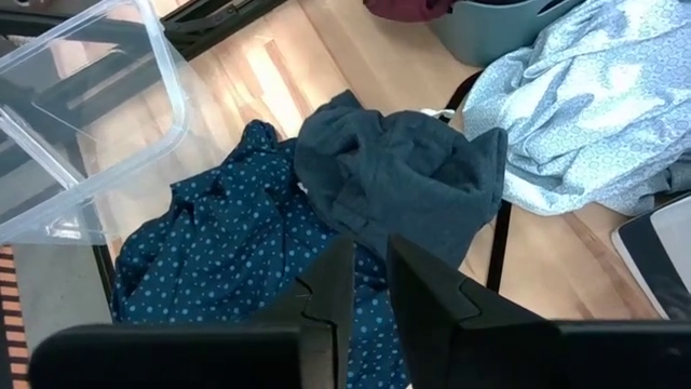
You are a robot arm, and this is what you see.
> For someone looking through this camera's viewfinder, is the navy garment near column 212, row 258 on their left or right?
A. right B. left
B
> If the left and right halves of the photo were swapped, would the part of the navy garment near column 212, row 258 end up in the left half?
A. yes B. no
B
